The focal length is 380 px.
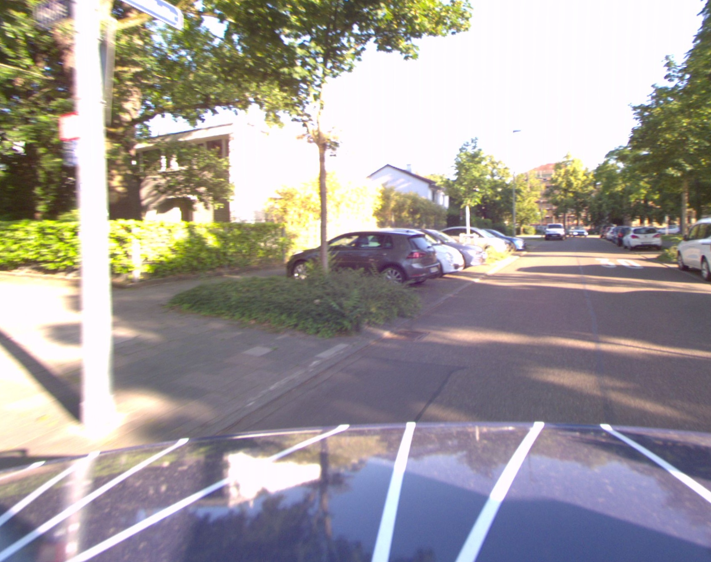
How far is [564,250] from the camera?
22253 millimetres

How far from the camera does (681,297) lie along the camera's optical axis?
766 cm

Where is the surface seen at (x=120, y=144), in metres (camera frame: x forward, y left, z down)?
(12.40, 7.05, -4.26)

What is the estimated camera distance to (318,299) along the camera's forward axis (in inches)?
272

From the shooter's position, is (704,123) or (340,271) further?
(704,123)

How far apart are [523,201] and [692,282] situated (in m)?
54.5

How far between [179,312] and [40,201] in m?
17.3

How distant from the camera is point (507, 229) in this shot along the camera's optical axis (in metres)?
49.0

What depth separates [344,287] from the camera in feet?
24.3

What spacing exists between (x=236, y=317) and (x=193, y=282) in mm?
4700

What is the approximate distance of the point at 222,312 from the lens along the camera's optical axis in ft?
23.0

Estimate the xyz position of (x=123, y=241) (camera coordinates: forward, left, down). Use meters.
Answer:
(9.60, 5.21, -0.99)

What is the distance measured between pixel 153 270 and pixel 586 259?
17039 millimetres

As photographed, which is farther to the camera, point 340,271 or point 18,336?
point 340,271

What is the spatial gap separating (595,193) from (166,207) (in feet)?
234

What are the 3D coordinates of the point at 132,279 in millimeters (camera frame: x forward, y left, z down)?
(9791, 5056, -106)

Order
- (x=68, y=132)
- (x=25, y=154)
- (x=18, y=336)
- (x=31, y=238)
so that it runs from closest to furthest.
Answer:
(x=68, y=132) → (x=18, y=336) → (x=31, y=238) → (x=25, y=154)

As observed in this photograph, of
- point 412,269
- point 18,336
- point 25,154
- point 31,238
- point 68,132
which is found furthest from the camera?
point 25,154

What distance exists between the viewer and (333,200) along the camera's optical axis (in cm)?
1593

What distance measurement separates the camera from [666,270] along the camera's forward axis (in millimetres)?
12185

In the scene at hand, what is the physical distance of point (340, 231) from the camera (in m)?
16.9

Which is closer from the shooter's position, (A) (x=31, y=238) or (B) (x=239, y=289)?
(B) (x=239, y=289)

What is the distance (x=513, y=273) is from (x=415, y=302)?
681 cm
